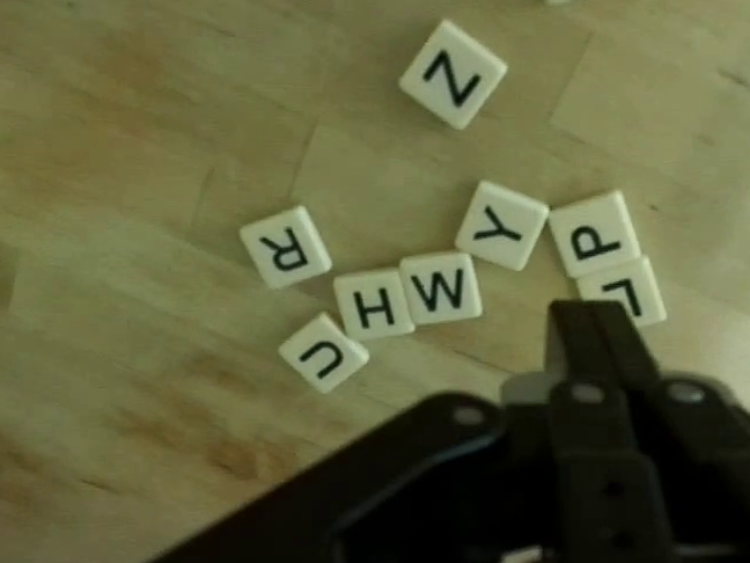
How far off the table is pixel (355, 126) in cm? 0.0 cm.
